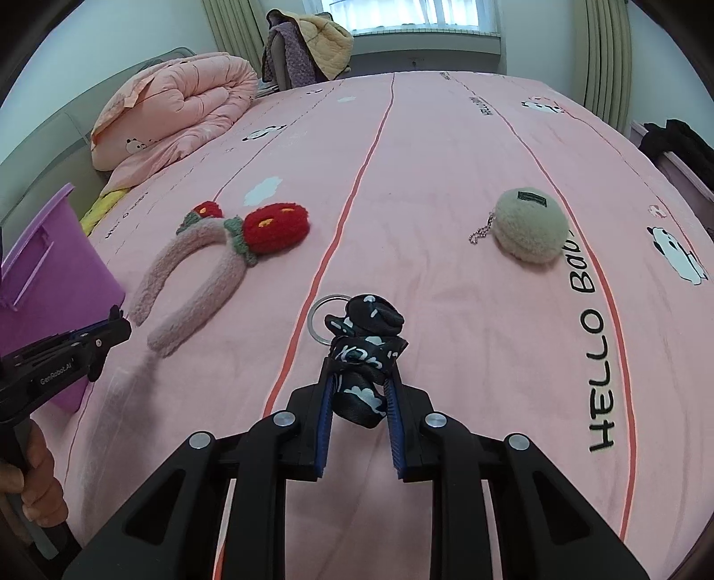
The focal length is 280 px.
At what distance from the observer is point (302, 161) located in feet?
1.279

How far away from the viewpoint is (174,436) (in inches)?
6.10

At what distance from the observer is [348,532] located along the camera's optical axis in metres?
0.110

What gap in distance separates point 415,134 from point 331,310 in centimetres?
36.2

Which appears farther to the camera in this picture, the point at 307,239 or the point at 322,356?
the point at 307,239

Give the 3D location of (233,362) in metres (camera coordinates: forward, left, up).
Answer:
(0.186, 0.093, -0.043)

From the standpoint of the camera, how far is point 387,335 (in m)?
0.115

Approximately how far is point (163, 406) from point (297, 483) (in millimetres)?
132

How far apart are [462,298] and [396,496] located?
0.135m

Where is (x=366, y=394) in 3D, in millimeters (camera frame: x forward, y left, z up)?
(104, -3, -35)

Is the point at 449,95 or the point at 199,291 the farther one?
the point at 449,95

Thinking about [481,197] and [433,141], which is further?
[433,141]

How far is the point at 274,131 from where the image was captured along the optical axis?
0.574 m

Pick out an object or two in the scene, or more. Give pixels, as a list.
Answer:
- black keyring strap (364, 353)

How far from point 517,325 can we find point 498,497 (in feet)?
0.436

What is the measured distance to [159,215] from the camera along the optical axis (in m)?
0.423

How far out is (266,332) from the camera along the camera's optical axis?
0.649 ft

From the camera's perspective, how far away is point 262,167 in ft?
1.369
